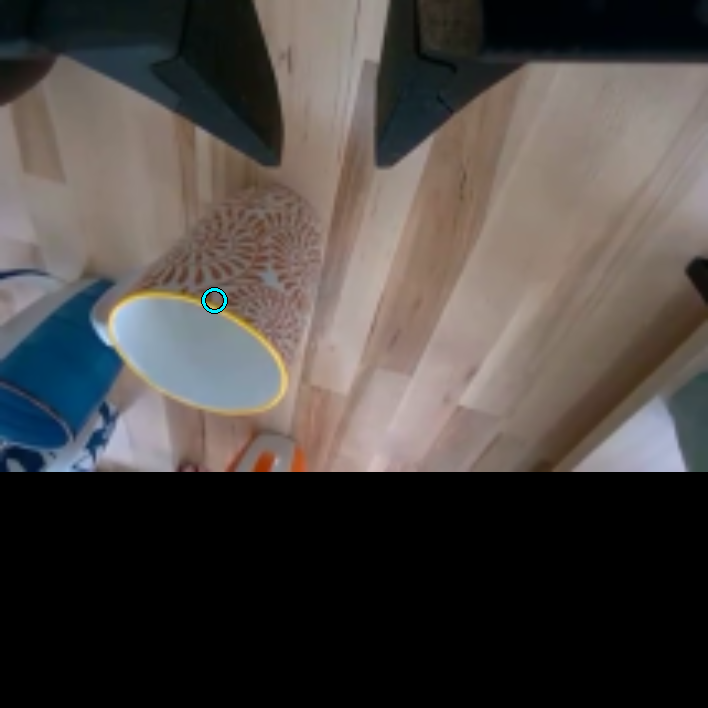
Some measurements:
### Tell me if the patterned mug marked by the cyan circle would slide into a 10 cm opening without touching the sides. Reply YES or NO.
YES

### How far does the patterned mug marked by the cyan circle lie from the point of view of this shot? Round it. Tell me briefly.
18 cm.

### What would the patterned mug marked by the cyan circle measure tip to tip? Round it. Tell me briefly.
Around 12 cm, longest side.

